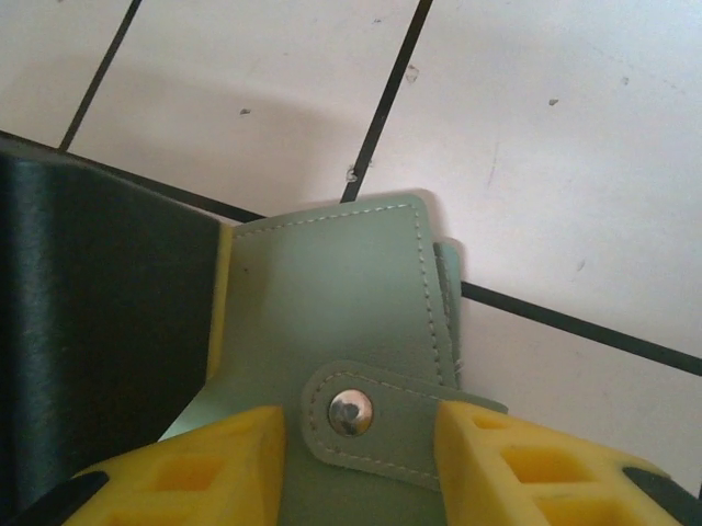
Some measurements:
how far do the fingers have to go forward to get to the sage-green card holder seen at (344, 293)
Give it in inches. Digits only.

1.0

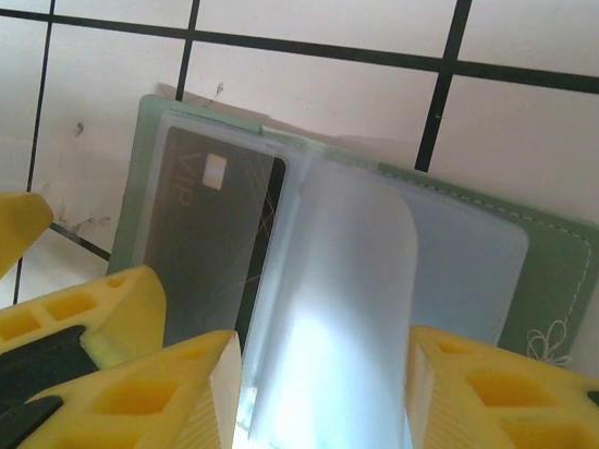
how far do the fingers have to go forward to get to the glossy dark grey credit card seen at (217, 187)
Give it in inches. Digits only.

2.5

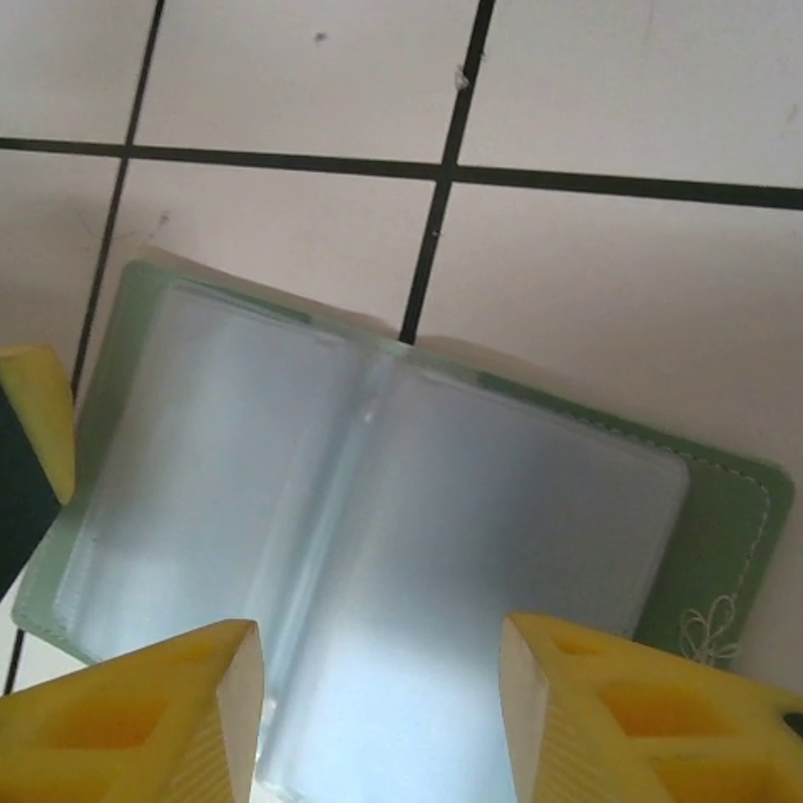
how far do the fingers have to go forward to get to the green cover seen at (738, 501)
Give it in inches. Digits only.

1.1

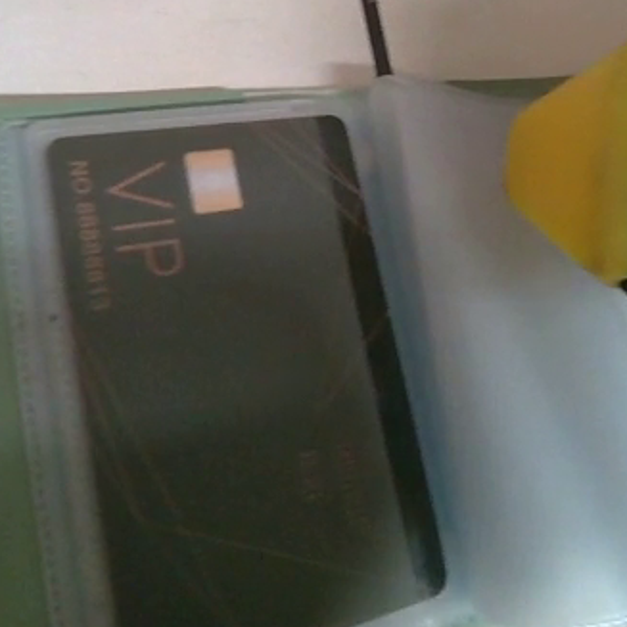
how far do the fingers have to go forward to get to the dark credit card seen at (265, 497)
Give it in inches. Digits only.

0.8

